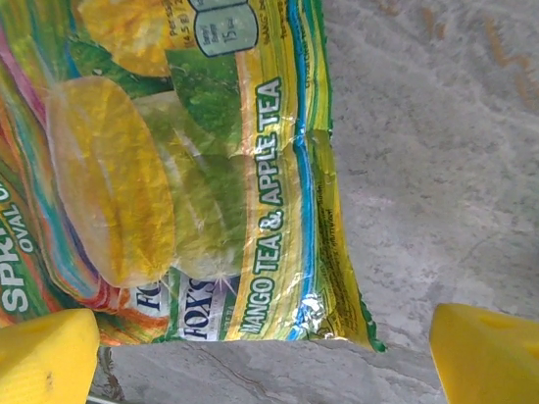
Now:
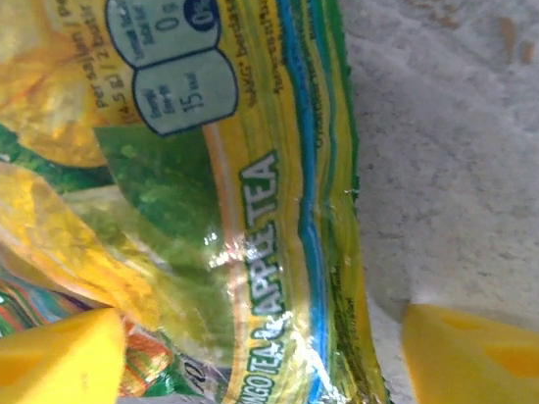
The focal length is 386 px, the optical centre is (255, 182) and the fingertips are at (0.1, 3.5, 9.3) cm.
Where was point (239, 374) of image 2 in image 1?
[247, 279]
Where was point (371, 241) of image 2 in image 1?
[344, 178]
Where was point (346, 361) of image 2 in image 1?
[327, 273]
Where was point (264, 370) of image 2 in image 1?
[266, 266]
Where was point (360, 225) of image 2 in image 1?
[335, 158]
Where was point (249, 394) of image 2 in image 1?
[253, 305]
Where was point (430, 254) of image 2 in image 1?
[387, 184]
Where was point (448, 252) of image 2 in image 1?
[399, 182]
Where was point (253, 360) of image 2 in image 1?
[258, 254]
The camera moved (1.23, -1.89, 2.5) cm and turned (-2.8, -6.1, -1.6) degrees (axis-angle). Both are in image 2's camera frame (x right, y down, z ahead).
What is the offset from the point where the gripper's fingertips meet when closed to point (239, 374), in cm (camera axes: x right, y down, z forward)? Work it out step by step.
Match in image 1: (247, 279)
Lens distortion: small
Without the rotation = (247, 279) rotated by (2.8, 6.1, 1.6) degrees = (286, 260)
Disparity in y = 260 - 374 = -114 px
Pixels from centre = 260 - 182 = 78 px
Depth = (focal length × move down - pixels from centre × move ahead) / disparity = (386 × (-1.89) - 78 × 2.5) / (-114) = (-729.54 - 195) / (-114) = -924.54 / (-114) = 8.1 cm
Right of the camera = (x - centre x) × depth / focal length = (239 - 255) × 8.1 / 386 = -0.3 cm
Down from the camera = (y - centre y) × depth / focal length = (374 - 182) × 8.1 / 386 = 4.0 cm
From the fingertips = (right, down, depth) - fingertips = (-0.3, 4.0, 8.1) - (0.1, 3.5, 9.3) = (-0.4, 0.5, -1.2) cm
Between the fingers? yes
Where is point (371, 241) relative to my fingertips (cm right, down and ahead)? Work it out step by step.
Match in image 1: (344, 178)
Lens distortion: small
Without the rotation = (344, 178) rotated by (2.8, 6.1, 1.6) degrees = (389, 162)
Disparity in y = 162 - 241 = -79 px
Pixels from centre = 162 - 182 = -20 px
Depth = (focal length × move down - pixels from centre × move ahead) / disparity = (386 × (-1.89) - (-20) × 2.5) / (-79) = (-729.54 - (-50)) / (-79) = -679.54 / (-79) = 8.6 cm
Right of the camera = (x - centre x) × depth / focal length = (371 - 255) × 8.6 / 386 = 2.6 cm
Down from the camera = (y - centre y) × depth / focal length = (241 - 182) × 8.6 / 386 = 1.3 cm
From the fingertips = (right, down, depth) - fingertips = (2.6, 1.3, 8.6) - (0.1, 3.5, 9.3) = (2.5, -2.2, -0.7) cm
Between the fingers? no
